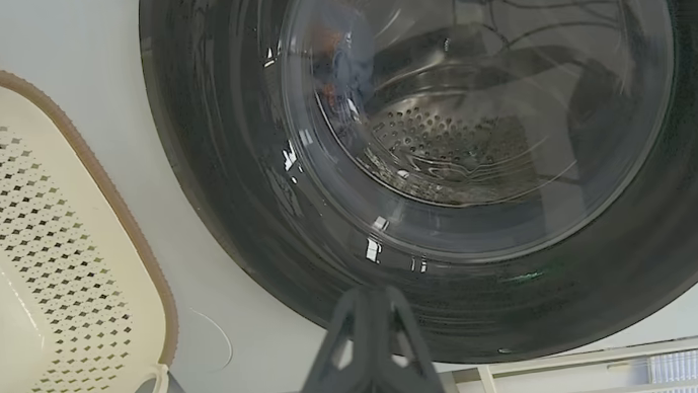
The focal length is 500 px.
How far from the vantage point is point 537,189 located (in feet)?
1.32

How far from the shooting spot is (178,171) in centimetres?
40.1

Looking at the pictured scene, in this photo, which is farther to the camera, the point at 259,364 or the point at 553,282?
the point at 259,364

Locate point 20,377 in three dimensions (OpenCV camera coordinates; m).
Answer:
(-0.293, 0.162, 0.447)

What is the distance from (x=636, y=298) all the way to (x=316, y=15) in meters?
0.33

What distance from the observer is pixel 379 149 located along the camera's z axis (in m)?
0.43

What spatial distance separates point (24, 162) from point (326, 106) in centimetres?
25.9

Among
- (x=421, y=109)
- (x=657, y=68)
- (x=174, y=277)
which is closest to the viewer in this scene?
(x=657, y=68)

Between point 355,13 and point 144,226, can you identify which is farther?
point 144,226

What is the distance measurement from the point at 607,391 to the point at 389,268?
147.2 centimetres

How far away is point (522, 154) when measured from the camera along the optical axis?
0.40 m

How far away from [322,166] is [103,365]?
0.27m

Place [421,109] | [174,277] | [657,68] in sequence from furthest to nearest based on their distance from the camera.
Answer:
[174,277] > [421,109] > [657,68]

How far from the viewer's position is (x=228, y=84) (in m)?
0.37

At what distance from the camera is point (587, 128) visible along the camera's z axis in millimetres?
372

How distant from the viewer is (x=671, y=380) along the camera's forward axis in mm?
1453

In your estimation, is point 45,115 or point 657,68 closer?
point 657,68

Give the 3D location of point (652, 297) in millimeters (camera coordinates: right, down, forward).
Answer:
(237, 79, 365)

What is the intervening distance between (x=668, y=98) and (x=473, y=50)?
0.468 ft

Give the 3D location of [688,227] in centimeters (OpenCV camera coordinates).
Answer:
(24.6, 2.2, 33.8)

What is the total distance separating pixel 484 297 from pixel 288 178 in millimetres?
191

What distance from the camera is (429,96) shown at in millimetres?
400

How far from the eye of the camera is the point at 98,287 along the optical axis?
47.1 centimetres
